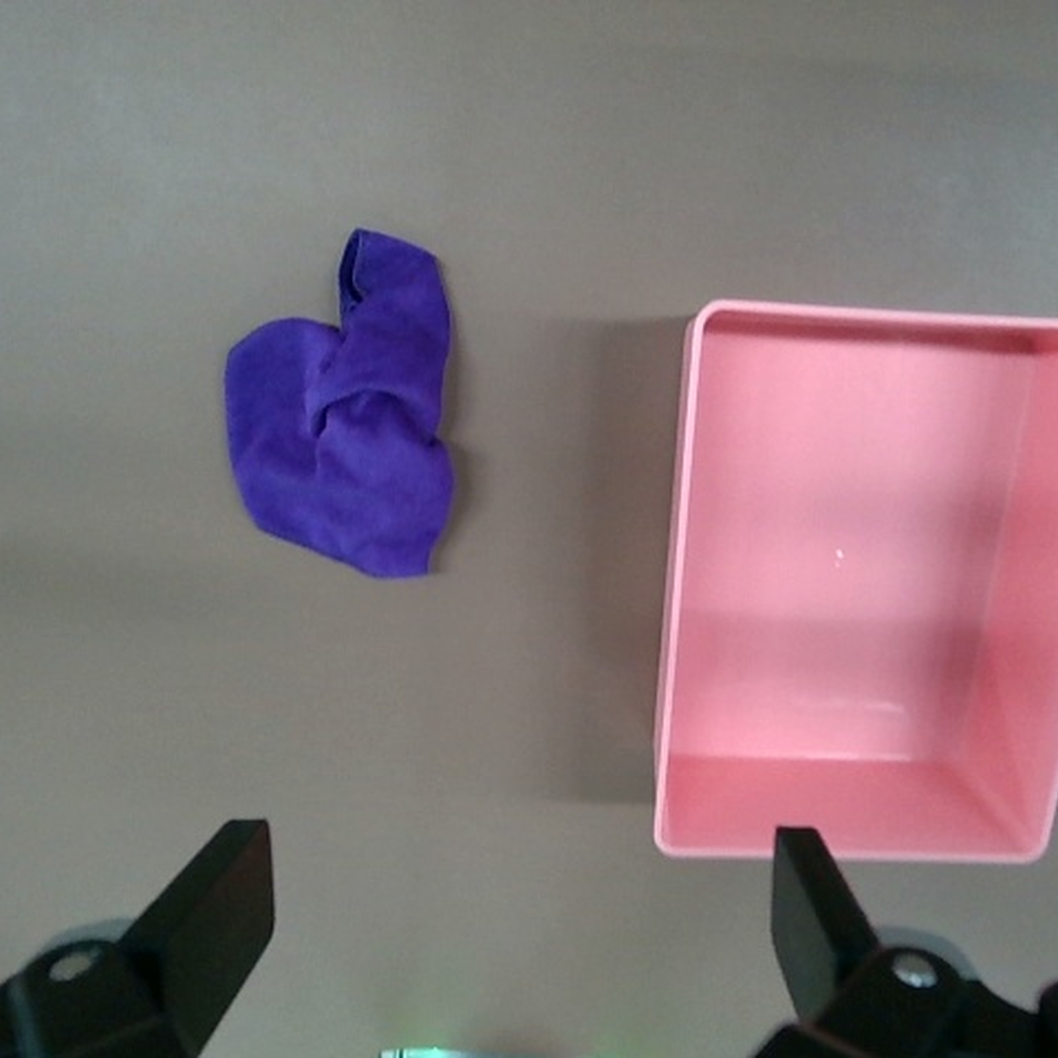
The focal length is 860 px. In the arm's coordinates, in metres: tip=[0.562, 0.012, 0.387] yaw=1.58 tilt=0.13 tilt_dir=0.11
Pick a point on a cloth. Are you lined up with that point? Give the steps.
Cloth: at (340, 461)
Where the gripper would land: (555, 473)
Offset right in the image ~ -0.125 m
Offset up in the image ~ 0.016 m
Image right, in the arm's axes = (cos(yaw), sin(yaw)) = (cos(1.58), sin(1.58)) = (-0.009, 1.000)
Image up, in the arm's axes = (-sin(yaw), cos(yaw)) = (-1.000, -0.009)
Move = offset right * image right + offset up * image up = -0.125 * (-0.009, 1.000) + 0.016 * (-1.000, -0.009) = (-0.015, -0.125) m
New position = tip + move = (0.562, 0.012) + (-0.015, -0.125) = (0.547, -0.113) m
Length of the move = sqrt((-0.015)**2 + (-0.125)**2) = 0.126 m
Lined up (within 0.02 m)? 0.126 >= 0.02, so no
